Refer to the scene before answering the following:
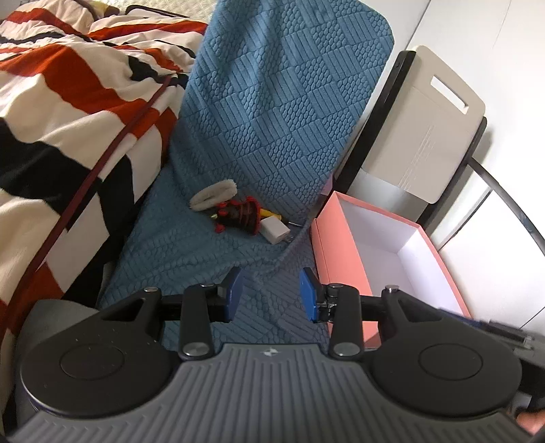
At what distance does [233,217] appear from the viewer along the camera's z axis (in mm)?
528

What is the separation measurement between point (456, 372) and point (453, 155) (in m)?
0.727

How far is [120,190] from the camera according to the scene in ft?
1.173

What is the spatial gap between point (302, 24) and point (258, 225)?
425mm

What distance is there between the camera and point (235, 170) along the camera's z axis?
55.9cm

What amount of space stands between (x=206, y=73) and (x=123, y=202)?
291mm

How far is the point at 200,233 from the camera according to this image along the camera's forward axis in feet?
1.644

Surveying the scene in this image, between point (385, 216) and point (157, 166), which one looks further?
point (385, 216)

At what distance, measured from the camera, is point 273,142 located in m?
0.532

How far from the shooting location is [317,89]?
0.472 m

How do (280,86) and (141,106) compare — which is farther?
(280,86)

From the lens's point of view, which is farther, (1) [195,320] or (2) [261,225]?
(2) [261,225]

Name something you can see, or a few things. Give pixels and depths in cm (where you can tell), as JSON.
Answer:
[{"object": "white charger block", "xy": [275, 231], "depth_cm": 56.5}, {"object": "white fluffy ring", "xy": [213, 196]}]

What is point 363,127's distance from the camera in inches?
20.81

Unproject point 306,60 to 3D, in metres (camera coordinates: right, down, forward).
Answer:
(0.069, -0.316, 0.438)

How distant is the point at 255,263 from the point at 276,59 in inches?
15.96

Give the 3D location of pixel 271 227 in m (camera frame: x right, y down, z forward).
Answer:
(-0.001, 0.016, 0.570)

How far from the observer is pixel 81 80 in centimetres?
29.1
